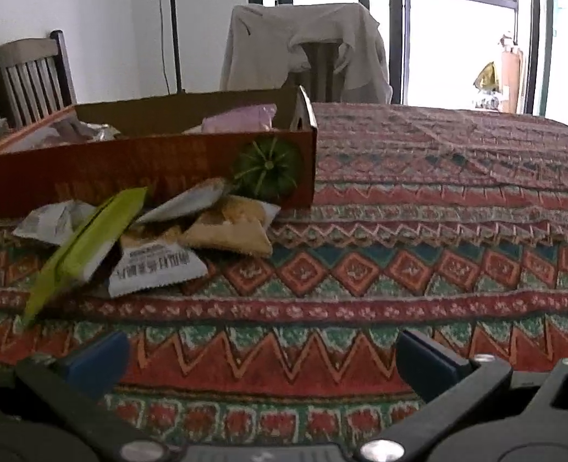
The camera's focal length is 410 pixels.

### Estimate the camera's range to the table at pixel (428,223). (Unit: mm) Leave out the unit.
323

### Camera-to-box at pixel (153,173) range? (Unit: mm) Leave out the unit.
331

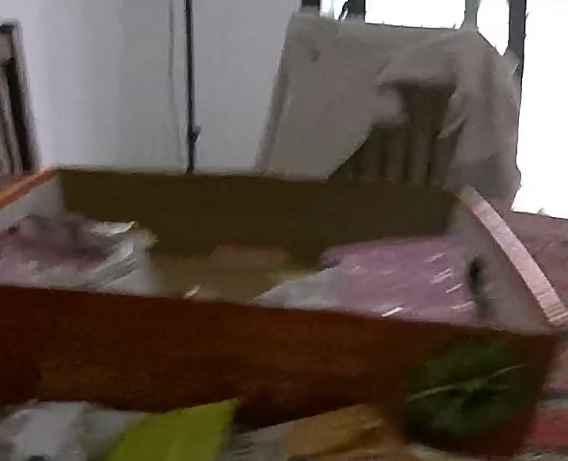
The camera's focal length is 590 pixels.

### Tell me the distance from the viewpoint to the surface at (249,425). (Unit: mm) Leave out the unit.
258

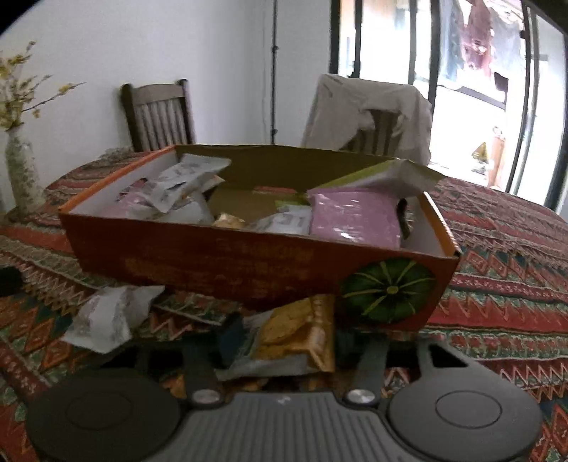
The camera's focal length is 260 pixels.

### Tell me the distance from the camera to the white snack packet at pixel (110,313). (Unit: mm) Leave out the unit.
145

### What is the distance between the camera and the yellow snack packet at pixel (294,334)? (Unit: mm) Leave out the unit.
117

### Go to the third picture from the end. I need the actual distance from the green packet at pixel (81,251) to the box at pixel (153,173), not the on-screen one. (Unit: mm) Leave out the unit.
114

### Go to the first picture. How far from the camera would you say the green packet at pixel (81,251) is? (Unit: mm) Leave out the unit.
237

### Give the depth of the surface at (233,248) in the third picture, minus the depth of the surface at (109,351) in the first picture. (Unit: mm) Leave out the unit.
49

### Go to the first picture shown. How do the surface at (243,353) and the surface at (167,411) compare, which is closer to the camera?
surface at (167,411)

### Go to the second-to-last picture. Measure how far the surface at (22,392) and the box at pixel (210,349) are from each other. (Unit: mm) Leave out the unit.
104

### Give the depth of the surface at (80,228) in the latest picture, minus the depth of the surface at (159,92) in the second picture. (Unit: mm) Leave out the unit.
-1734

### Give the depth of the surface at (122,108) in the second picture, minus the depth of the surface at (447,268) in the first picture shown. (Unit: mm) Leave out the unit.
1635

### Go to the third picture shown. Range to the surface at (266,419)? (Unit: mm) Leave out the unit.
48

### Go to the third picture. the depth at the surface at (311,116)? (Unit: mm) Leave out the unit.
1034

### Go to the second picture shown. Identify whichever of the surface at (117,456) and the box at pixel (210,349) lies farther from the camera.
box at pixel (210,349)

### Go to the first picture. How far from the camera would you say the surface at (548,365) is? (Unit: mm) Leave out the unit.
180

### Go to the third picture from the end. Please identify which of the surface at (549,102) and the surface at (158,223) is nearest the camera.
surface at (158,223)

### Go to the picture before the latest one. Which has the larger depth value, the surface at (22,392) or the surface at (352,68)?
surface at (352,68)

